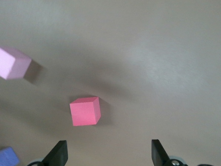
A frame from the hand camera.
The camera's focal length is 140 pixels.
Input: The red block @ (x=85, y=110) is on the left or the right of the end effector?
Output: left
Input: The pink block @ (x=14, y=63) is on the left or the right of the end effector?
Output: left
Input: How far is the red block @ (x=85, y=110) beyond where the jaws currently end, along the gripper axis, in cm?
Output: 18.3
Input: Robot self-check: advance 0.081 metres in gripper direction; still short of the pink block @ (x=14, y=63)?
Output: yes
